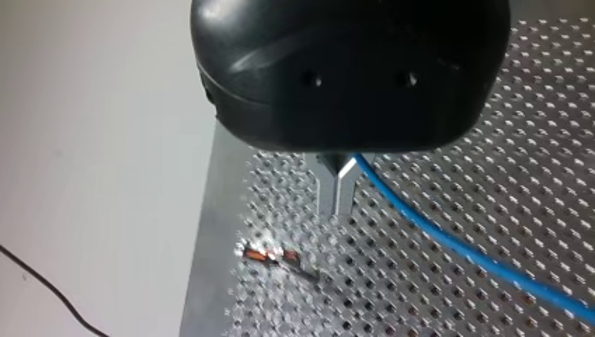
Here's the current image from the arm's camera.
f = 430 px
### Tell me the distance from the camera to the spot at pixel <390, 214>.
43.5 centimeters

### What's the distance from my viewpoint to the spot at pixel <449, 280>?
40.4 centimeters

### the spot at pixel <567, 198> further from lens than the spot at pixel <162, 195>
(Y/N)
N

